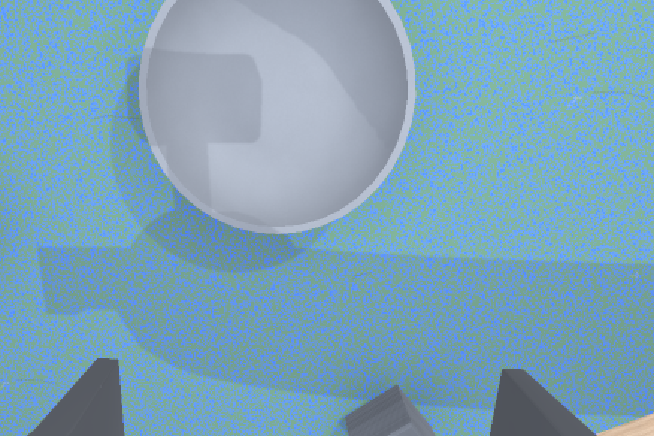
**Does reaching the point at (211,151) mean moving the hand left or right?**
Left

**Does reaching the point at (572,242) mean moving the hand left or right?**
Right

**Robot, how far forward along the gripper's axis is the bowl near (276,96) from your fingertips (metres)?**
0.113 m

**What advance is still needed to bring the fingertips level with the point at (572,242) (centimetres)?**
11.5 cm

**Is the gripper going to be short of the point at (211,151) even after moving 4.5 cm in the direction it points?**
Yes

